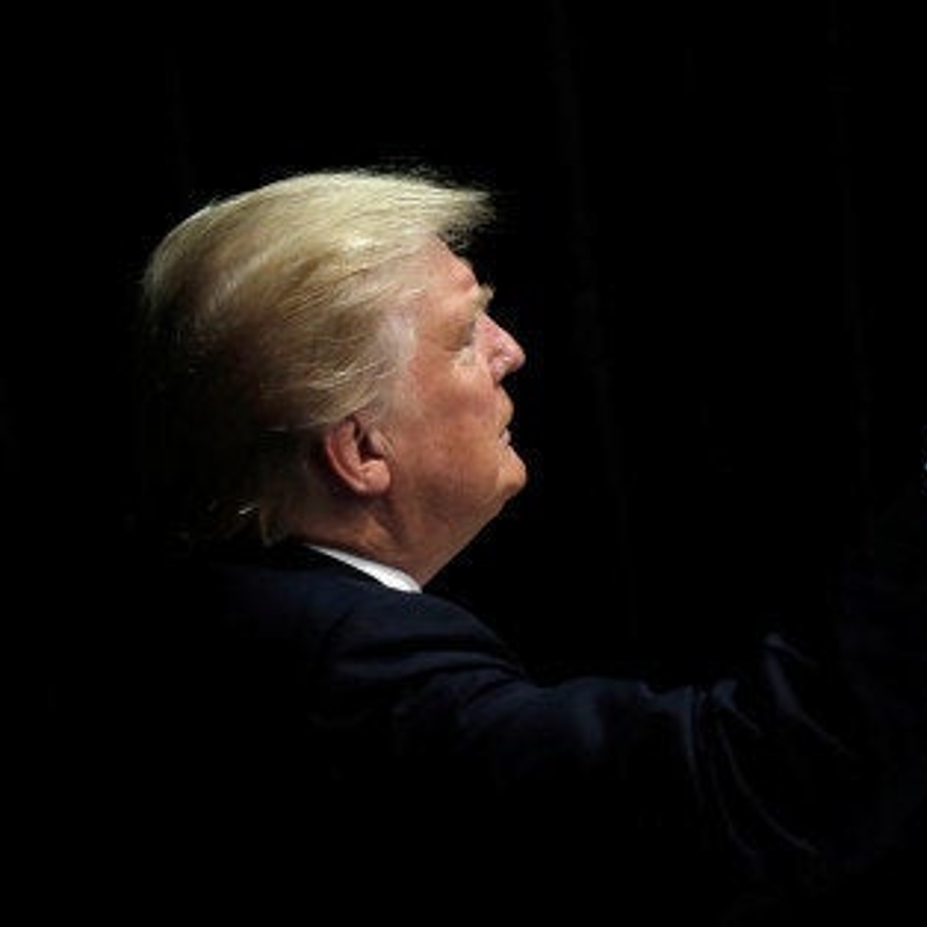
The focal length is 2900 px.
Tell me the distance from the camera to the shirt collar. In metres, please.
2.1
